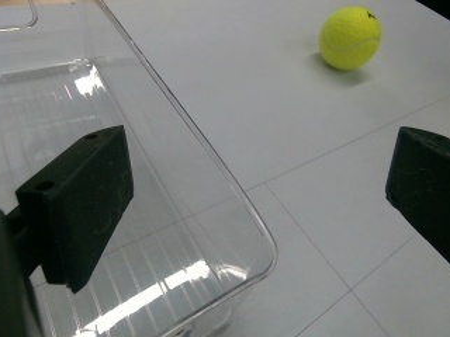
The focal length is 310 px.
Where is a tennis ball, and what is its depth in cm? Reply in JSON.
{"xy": [350, 30], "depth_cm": 31.3}
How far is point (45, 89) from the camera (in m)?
0.24
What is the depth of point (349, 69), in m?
0.34
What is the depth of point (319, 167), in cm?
24.6
